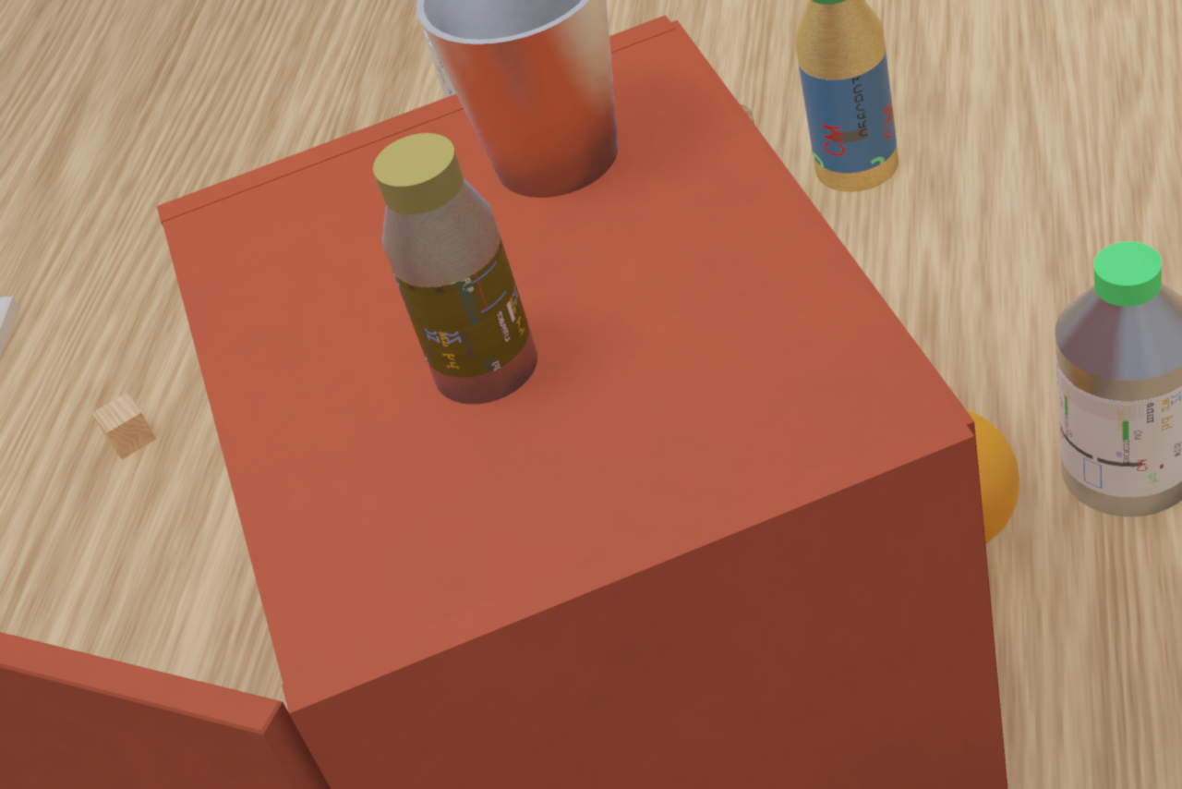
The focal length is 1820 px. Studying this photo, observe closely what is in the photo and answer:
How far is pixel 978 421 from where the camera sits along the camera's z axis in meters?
0.886

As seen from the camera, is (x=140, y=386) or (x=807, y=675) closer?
(x=807, y=675)

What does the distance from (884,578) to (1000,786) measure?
0.172 m

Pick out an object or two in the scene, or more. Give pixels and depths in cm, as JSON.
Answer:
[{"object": "bottle", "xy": [452, 273], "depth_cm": 66.1}]

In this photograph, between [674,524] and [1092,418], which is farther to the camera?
[1092,418]

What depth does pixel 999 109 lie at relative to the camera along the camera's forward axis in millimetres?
1153

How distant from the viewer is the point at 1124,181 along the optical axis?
3.546 ft

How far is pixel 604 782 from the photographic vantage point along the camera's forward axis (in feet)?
2.301

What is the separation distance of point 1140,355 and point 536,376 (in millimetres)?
301

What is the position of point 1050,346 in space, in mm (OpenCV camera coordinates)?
(252, -26, 999)

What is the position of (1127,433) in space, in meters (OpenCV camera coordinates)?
(0.255, 0.019, 0.864)

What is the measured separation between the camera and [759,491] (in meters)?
0.646

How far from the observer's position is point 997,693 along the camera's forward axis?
749mm

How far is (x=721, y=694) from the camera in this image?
2.263 feet

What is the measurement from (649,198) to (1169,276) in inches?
15.14

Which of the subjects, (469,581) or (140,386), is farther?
(140,386)

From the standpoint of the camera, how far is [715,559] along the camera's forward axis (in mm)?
639

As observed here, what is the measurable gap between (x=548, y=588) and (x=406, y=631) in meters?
0.051
